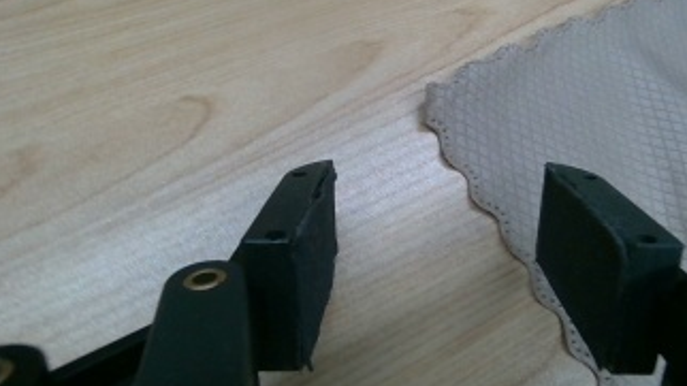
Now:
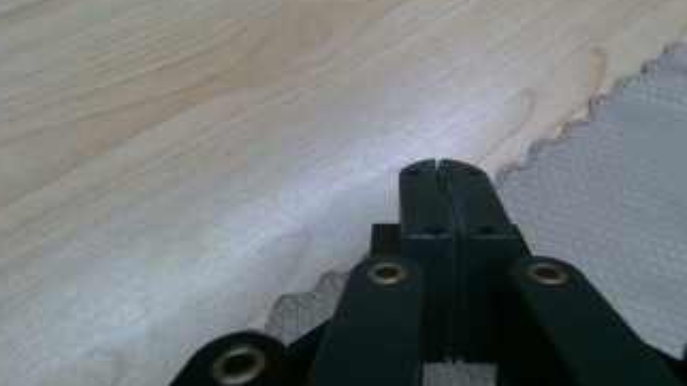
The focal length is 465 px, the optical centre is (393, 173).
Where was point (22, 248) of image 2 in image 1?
[127, 15]
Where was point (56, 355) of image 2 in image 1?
[148, 96]
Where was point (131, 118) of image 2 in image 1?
out of view
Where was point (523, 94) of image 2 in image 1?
out of view
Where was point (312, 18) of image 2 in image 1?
out of view
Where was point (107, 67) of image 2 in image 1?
out of view
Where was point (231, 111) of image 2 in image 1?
out of view
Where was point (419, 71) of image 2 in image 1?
out of view
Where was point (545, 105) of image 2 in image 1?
out of view
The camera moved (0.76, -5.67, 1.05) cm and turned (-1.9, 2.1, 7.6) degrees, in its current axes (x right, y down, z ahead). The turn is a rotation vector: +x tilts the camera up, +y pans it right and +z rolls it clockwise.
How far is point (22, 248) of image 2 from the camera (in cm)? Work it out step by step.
In image 1: (127, 15)
Lens distortion: small
With the camera's turn undone = (127, 15) rotated by (1.9, -2.1, -7.6) degrees = (80, 33)
Shift in y = 33 - 248 = -215 px
Pixels from centre = 33 - 173 = -140 px
Depth = (focal length * move down - pixels from centre * move ahead) / shift = (465 * (-5.67) - (-140) * 1.05) / (-215) = (-2636.55 - (-147)) / (-215) = -2489.55 / (-215) = 11.6 cm
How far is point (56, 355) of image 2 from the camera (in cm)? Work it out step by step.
In image 1: (148, 96)
Lens distortion: small
With the camera's turn undone = (148, 96) rotated by (1.9, -2.1, -7.6) degrees = (115, 114)
Shift in y = 114 - 355 = -241 px
Pixels from centre = 114 - 173 = -59 px
Depth = (focal length * move down - pixels from centre * move ahead) / shift = (465 * (-5.67) - (-59) * 1.05) / (-241) = (-2636.55 - (-61.95)) / (-241) = -2574.6 / (-241) = 10.7 cm
